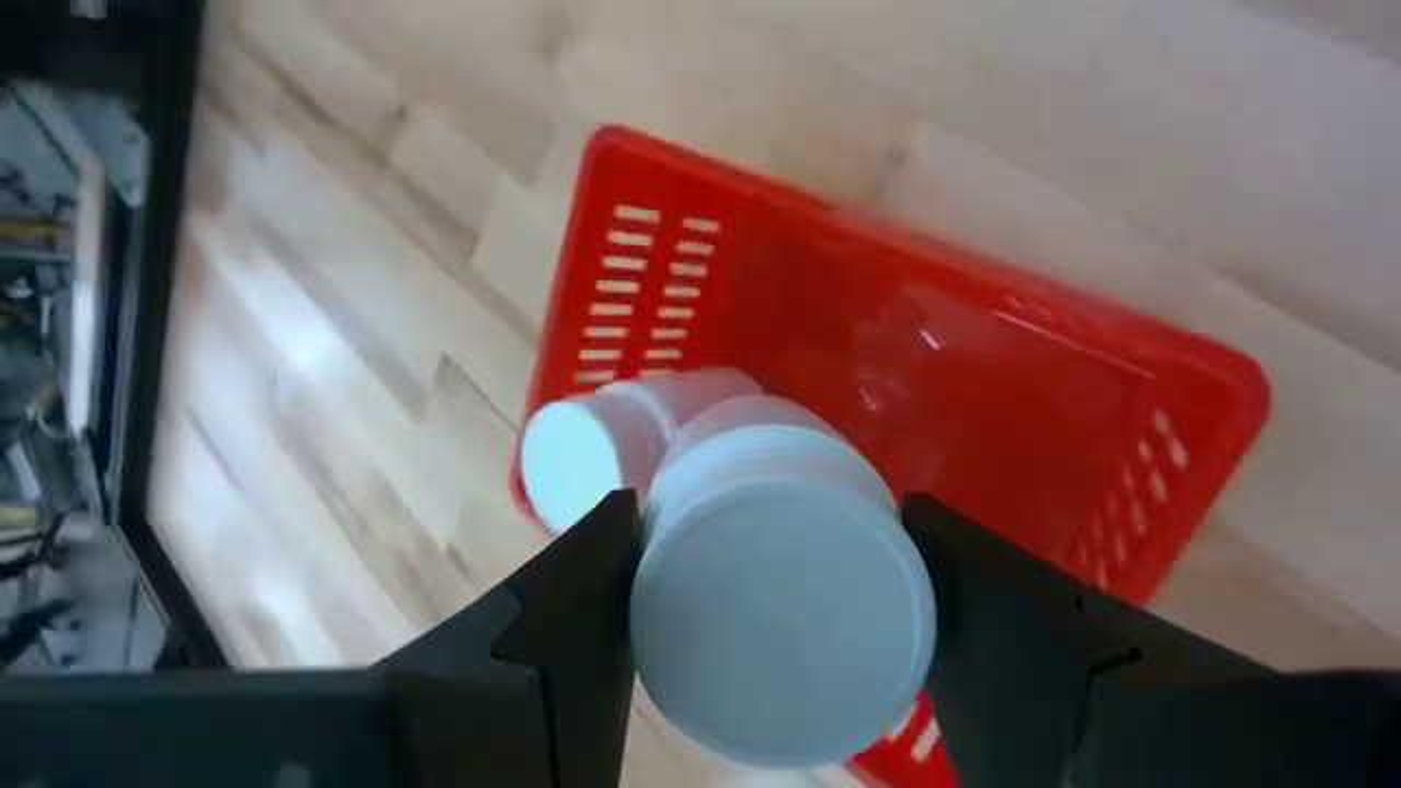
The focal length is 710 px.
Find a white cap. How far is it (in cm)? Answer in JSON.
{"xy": [780, 589], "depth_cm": 8.2}
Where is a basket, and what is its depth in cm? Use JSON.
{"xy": [1029, 403], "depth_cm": 18.2}
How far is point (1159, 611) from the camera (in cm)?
17.5
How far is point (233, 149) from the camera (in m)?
0.412
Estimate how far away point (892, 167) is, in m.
0.195
